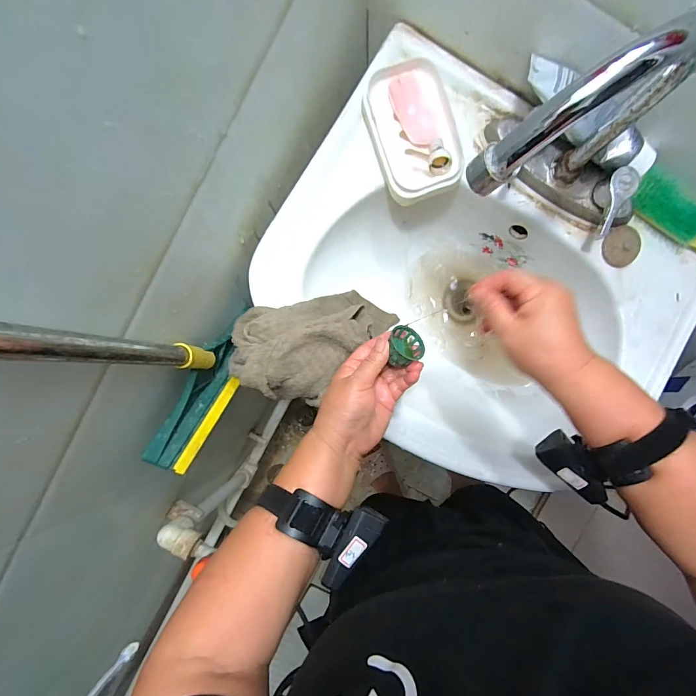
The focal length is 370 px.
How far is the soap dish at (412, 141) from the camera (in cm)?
37.6
